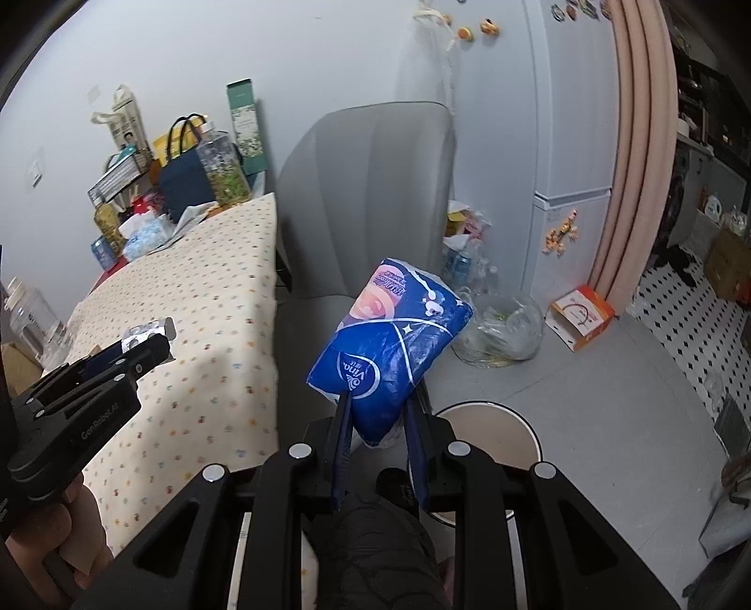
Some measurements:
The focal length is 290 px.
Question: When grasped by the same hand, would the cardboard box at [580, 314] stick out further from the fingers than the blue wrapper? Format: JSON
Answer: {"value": "yes"}

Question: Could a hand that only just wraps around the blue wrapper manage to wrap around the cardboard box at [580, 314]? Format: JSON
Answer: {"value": "no"}

